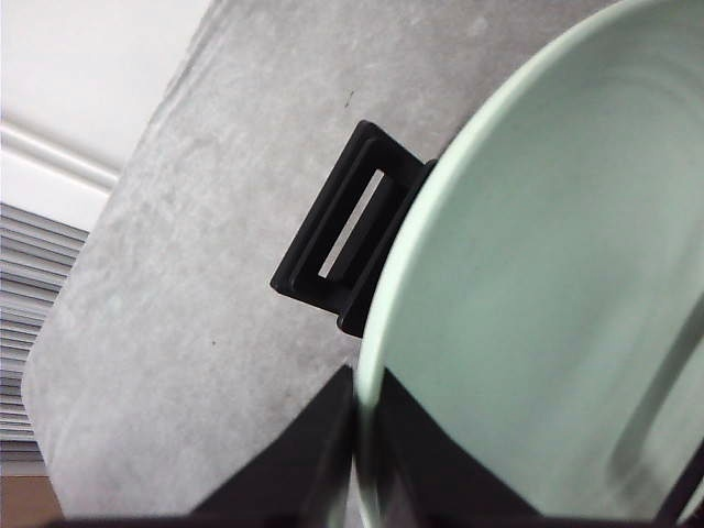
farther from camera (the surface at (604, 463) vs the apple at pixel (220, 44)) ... No apple visible.
the surface at (90, 279) depth estimate ... 63.2 cm.
